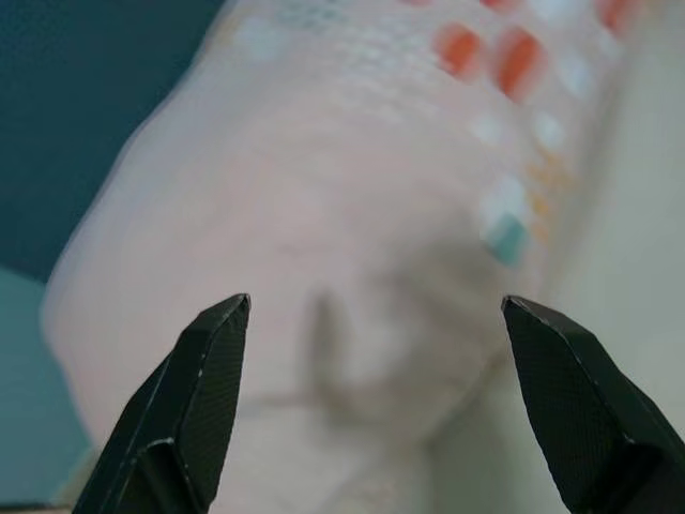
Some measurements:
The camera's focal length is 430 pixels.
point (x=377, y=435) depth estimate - 0.212 meters
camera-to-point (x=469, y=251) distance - 0.210 meters
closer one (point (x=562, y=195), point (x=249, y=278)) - point (x=249, y=278)
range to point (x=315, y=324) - 0.199 meters
